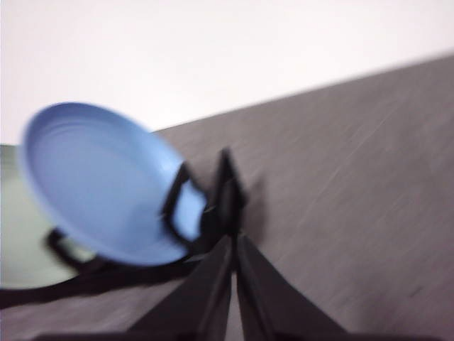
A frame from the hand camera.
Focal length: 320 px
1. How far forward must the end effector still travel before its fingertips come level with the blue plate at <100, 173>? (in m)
0.219 m
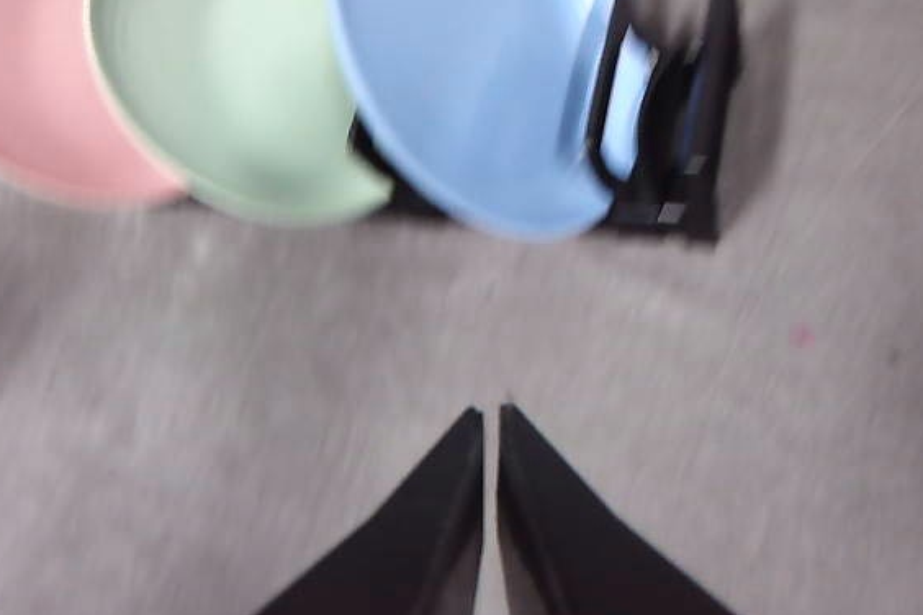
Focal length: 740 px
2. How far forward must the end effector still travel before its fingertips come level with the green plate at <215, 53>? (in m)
0.310 m
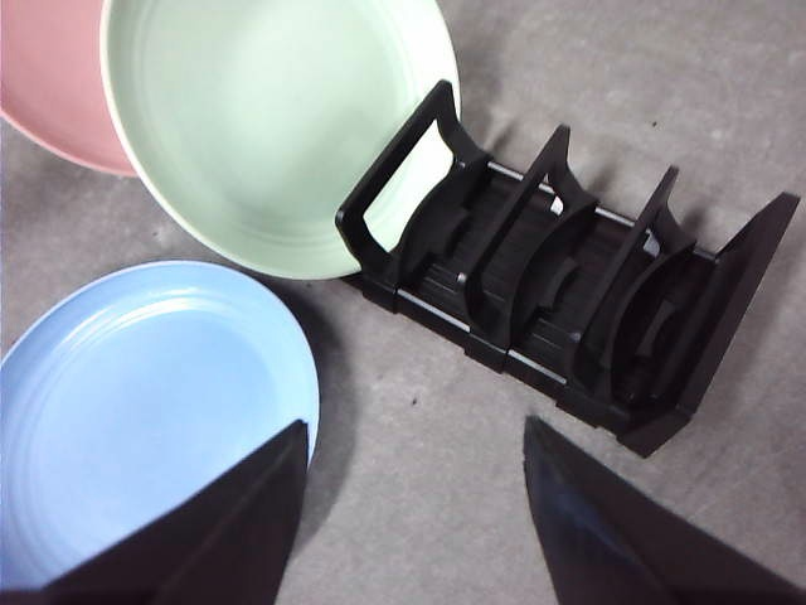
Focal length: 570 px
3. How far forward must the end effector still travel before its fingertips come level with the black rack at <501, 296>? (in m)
0.199 m
